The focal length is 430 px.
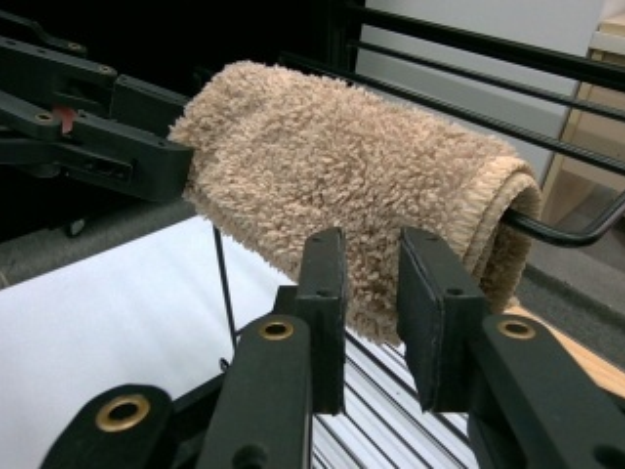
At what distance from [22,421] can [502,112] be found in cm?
139.8

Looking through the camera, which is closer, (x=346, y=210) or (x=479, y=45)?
(x=346, y=210)

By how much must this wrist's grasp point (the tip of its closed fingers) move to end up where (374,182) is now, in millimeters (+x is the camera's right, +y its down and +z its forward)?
(5, -23, 25)

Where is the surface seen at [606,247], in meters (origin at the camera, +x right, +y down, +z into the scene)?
(1.071, 0.046, 1.483)

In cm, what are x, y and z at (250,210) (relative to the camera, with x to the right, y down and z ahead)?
(-2.2, -0.9, 15.6)

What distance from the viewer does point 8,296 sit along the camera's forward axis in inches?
17.74

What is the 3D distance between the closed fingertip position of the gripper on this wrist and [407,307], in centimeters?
2.5

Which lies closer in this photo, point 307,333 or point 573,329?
point 307,333

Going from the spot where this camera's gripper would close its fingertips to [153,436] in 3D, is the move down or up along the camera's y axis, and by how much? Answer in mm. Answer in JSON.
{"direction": "down", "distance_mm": 18}

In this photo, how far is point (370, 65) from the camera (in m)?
1.668

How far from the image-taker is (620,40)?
0.997 m

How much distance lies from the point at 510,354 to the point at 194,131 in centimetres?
14.9

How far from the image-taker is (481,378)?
6.8cm

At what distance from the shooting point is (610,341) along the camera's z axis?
1156mm

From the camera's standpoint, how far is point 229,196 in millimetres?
161

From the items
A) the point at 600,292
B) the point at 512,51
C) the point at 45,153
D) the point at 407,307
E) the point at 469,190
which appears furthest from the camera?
the point at 600,292

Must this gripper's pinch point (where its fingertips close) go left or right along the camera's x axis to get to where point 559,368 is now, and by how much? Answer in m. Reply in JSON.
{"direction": "right", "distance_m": 0.019}

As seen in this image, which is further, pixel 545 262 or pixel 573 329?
pixel 545 262

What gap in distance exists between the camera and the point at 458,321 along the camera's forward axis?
0.071 m

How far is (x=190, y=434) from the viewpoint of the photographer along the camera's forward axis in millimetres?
61

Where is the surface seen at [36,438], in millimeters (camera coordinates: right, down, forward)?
(-210, 156, 333)

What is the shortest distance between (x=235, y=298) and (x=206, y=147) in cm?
29.8

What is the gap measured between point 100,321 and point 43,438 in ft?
0.379

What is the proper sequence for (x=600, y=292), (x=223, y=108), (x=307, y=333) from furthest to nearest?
(x=600, y=292), (x=223, y=108), (x=307, y=333)

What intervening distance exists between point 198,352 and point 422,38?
3.389 feet

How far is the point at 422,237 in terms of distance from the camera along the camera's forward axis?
9.6 centimetres

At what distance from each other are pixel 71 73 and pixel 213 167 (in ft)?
0.264
